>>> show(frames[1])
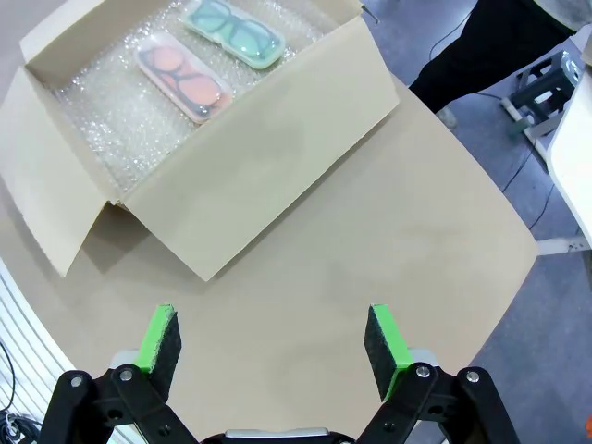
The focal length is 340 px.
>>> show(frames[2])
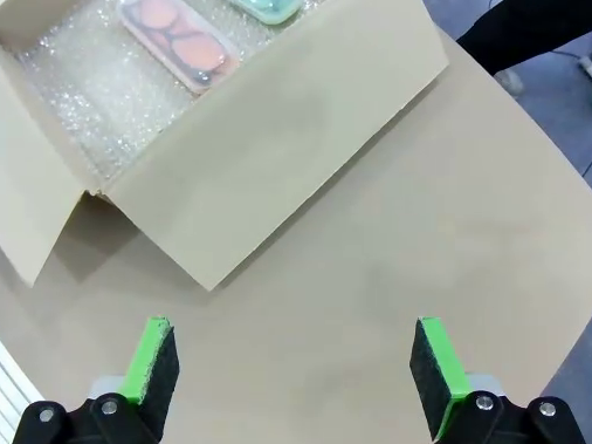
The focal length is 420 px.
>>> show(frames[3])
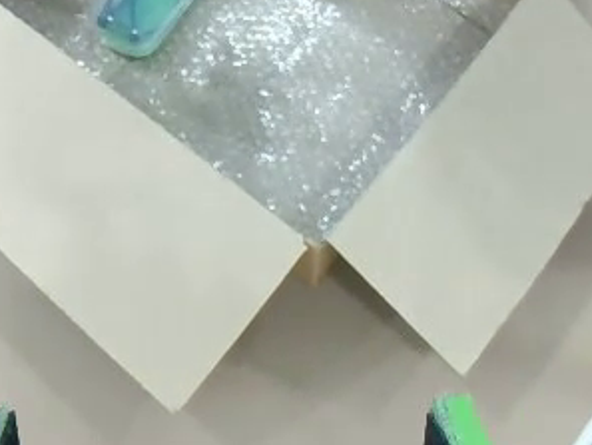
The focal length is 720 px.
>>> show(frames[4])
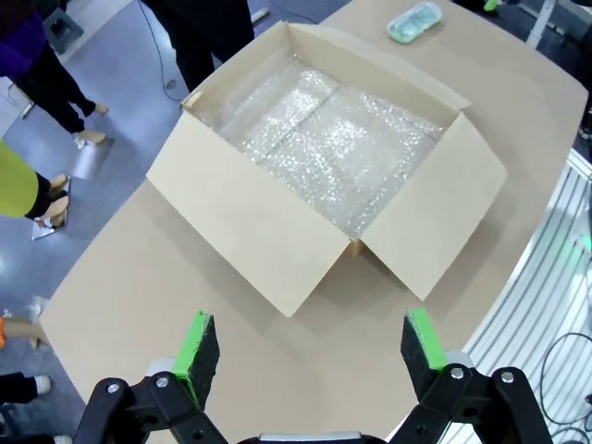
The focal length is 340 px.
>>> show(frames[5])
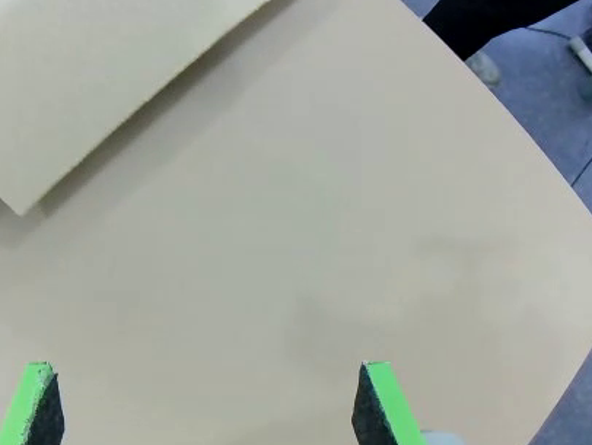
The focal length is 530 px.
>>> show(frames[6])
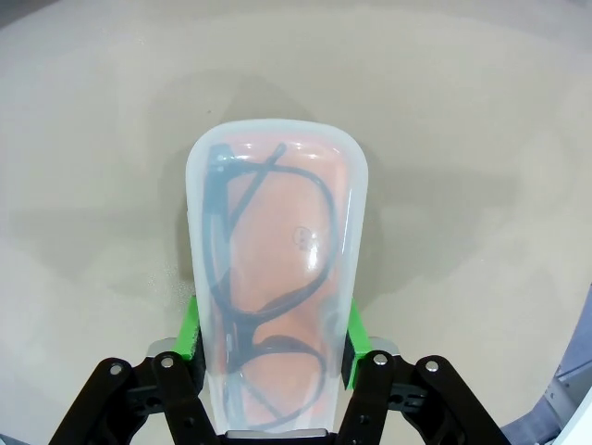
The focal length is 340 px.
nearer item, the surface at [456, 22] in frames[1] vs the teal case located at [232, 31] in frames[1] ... teal case located at [232, 31] in frames[1]
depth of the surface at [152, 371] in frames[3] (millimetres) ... 418
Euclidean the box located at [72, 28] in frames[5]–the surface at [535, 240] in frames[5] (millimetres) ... 422
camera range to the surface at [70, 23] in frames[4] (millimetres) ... 2251
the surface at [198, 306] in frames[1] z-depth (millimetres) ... 372
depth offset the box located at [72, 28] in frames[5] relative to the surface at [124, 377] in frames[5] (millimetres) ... -56
